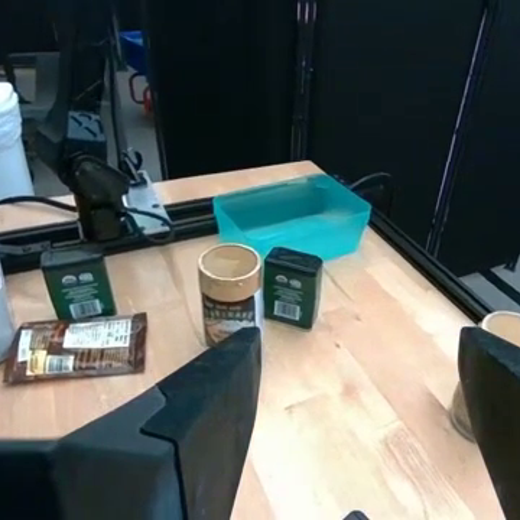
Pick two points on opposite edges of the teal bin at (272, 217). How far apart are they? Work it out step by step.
True size ≈ 19.9 cm
Edge pixels: (215, 217), (369, 217)
Size in pixels = 369 - 215 = 154 px
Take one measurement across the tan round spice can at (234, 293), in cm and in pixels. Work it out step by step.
True size ≈ 5.4 cm
Edge pixels: (202, 296), (261, 292)
Size in pixels = √((261 - 202)² + (296 - 292)²) = 59 px
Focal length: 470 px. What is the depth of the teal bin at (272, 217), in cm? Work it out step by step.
Depth = focal length · true size / size in pixels = 470 · 19.9 / 154 = 60.7 cm
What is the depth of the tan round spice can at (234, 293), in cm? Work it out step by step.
Depth = focal length · true size / size in pixels = 470 · 5.4 / 59 = 43.0 cm
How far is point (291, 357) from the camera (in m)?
0.486
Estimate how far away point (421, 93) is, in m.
1.398
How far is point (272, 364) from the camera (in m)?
0.477
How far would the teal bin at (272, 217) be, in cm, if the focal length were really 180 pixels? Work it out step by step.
Depth = focal length · true size / size in pixels = 180 · 19.9 / 154 = 23.3 cm
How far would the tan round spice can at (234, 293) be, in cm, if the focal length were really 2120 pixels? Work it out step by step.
Depth = focal length · true size / size in pixels = 2120 · 5.4 / 59 = 194.0 cm
